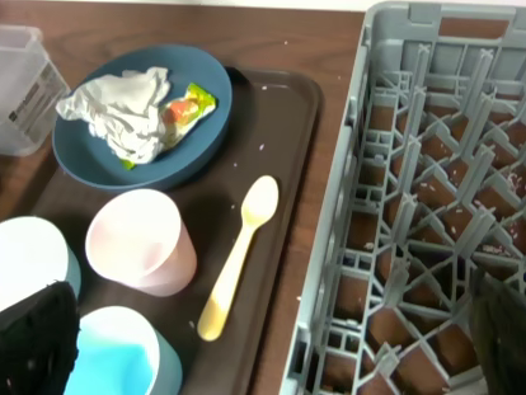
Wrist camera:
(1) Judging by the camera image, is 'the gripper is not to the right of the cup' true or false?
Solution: false
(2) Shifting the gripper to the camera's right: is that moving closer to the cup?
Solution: no
